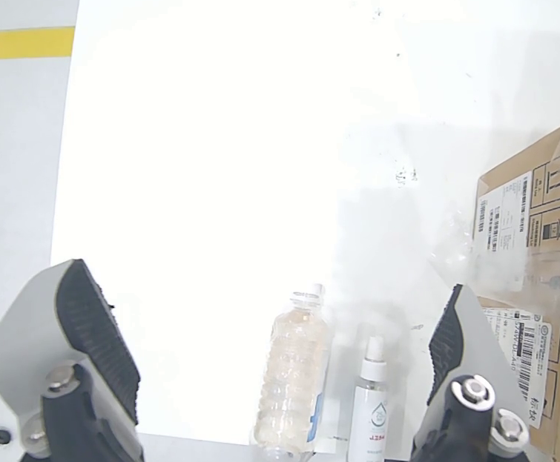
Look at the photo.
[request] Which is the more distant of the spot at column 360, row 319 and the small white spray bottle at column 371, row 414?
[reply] Probably the spot at column 360, row 319.
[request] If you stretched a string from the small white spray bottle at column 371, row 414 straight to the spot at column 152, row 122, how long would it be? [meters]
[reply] They're about 0.404 meters apart.
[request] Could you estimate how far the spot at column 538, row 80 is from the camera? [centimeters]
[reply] Close to 40.6 centimeters.
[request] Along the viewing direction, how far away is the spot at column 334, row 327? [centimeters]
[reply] It's about 38.8 centimeters away.
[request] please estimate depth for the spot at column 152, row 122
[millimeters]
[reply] 430 millimeters.
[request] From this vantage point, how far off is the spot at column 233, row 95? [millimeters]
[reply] I'd estimate 427 millimeters.
